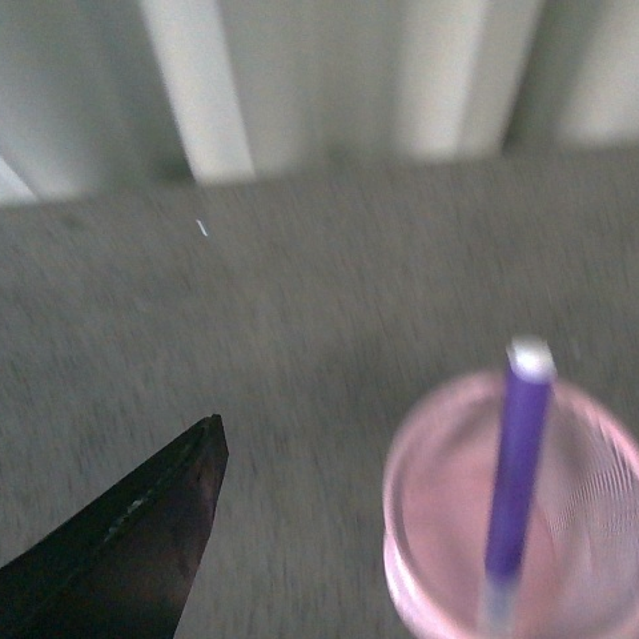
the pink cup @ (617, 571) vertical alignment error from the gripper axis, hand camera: down: 79 millimetres
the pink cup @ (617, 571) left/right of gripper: right
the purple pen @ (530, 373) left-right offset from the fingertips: right: 33 millimetres
